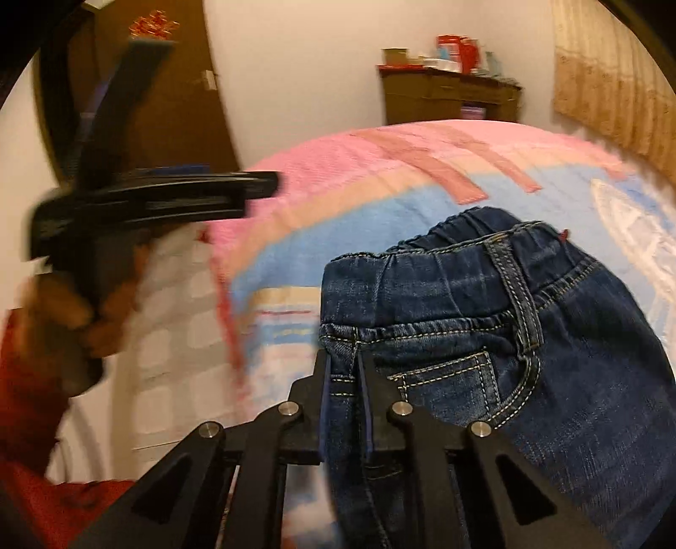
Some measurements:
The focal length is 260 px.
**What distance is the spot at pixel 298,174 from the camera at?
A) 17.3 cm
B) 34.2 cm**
B

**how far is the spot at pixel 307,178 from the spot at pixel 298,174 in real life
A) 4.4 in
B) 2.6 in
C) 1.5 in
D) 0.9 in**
D

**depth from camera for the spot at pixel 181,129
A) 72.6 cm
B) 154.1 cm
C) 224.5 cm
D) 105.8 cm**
D

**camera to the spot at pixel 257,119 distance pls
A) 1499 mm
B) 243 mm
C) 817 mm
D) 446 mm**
A

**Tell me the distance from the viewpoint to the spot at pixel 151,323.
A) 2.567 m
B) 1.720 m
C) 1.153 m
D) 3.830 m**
C

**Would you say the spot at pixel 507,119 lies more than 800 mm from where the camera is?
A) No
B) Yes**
B

